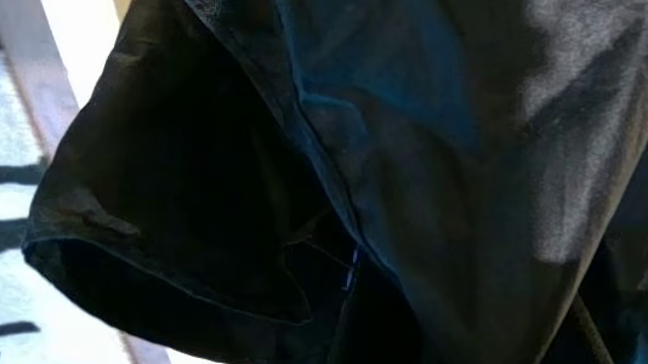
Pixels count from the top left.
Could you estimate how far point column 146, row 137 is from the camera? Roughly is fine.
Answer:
It's about 11 cm away.
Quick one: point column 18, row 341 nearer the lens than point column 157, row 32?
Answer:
no
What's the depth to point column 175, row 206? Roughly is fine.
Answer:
Its depth is about 11 cm.
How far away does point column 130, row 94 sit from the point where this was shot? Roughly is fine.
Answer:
Maybe 12 cm.
